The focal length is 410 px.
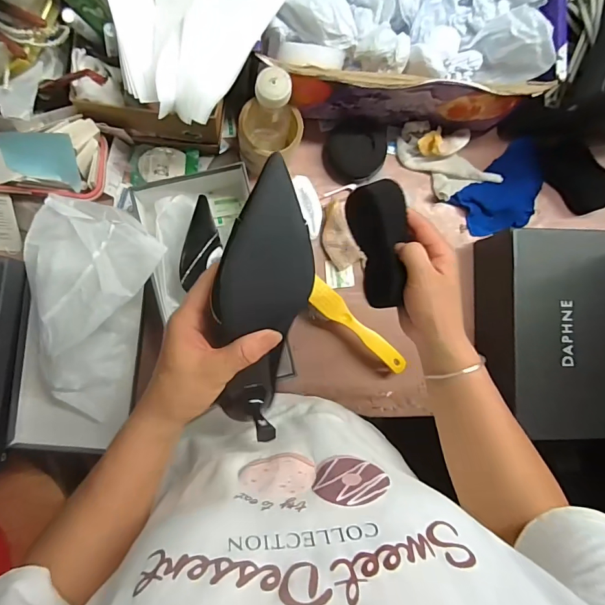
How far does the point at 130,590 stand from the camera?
0.219 meters

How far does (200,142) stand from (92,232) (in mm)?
199

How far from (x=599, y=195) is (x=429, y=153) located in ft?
0.958

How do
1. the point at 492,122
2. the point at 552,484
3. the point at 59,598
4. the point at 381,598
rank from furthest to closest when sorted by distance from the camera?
the point at 492,122, the point at 552,484, the point at 59,598, the point at 381,598

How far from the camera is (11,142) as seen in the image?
493 mm

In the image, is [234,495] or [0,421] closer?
[234,495]

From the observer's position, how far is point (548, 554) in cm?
30.0

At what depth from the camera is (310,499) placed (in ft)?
0.915

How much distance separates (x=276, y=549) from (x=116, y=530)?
0.142 meters

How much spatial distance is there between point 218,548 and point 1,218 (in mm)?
560

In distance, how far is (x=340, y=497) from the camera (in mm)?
276

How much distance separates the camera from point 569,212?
2.417 ft

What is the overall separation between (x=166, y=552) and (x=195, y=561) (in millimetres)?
21

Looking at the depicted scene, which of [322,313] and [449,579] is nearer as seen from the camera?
[449,579]

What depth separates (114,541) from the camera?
0.968 feet

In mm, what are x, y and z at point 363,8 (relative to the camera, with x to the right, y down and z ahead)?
(73, -368, 524)

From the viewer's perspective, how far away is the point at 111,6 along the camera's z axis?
0.430 meters

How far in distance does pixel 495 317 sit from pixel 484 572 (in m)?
0.455

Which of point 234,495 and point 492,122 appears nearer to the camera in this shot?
point 234,495

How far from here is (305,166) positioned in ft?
2.122

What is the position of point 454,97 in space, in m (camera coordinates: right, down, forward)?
(0.200, -0.275, 0.573)

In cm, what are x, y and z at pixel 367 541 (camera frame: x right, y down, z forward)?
(3.8, 14.3, 24.6)

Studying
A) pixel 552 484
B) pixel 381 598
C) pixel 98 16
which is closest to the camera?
pixel 381 598
